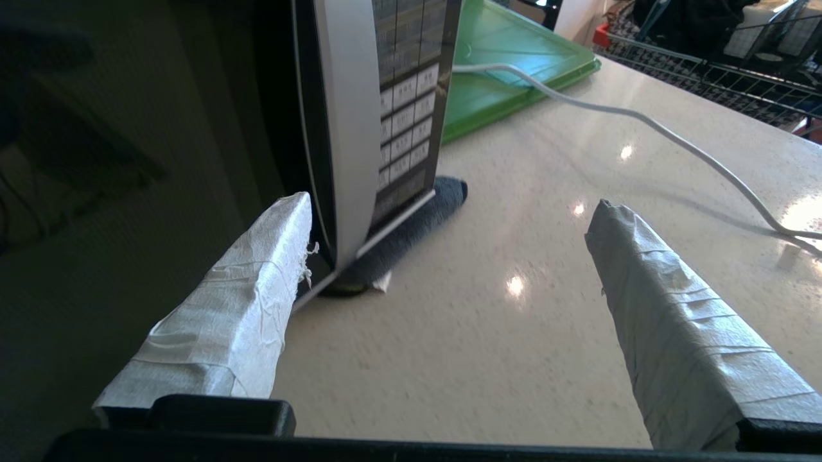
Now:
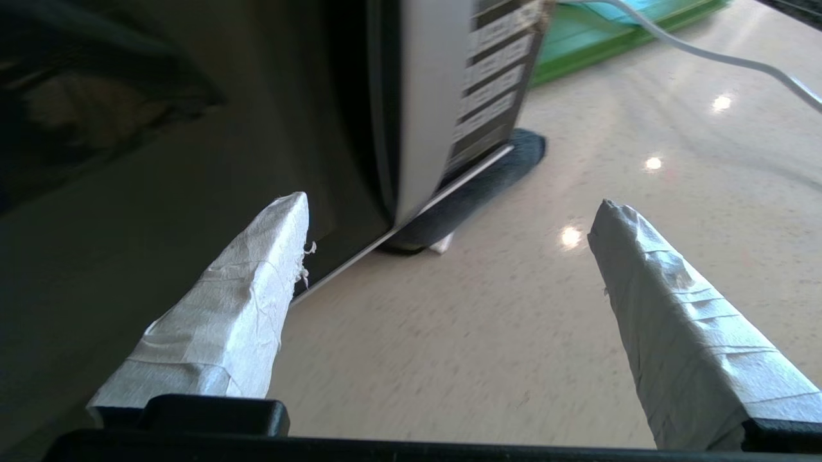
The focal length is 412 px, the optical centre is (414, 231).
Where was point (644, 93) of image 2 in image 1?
[545, 140]
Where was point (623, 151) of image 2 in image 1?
[534, 188]
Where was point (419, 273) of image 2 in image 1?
[364, 311]
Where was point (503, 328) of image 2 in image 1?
[446, 352]
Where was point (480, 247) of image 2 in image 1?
[418, 282]
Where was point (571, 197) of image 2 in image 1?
[495, 230]
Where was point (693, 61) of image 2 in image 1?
[581, 113]
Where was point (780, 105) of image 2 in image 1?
[653, 142]
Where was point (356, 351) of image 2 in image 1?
[309, 392]
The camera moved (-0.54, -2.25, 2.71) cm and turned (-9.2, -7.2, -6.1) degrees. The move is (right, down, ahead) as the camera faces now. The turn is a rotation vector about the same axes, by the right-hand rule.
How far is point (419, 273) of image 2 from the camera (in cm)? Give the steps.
In image 1: (364, 311)
Lens distortion: small
Without the rotation = (364, 311) rotated by (9.2, 7.2, 6.1) degrees = (412, 241)
Disparity in y = 241 − 273 = -32 px
Pixels from centre = 241 − 231 = 10 px
Depth = (focal length × move down − pixels from centre × move ahead) / disparity = (412 × (-2.25) − 10 × 2.71) / (-32) = (-927 − 27.1) / (-32) = -954.1 / (-32) = 29.8 cm
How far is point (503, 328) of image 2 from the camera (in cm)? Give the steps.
In image 1: (446, 352)
Lens distortion: small
Without the rotation = (446, 352) rotated by (9.2, 7.2, 6.1) degrees = (487, 290)
Disparity in y = 290 − 328 = -38 px
Pixels from centre = 290 − 231 = 59 px
Depth = (focal length × move down − pixels from centre × move ahead) / disparity = (412 × (-2.25) − 59 × 2.71) / (-38) = (-927 − 159.89) / (-38) = -1086.89 / (-38) = 28.6 cm
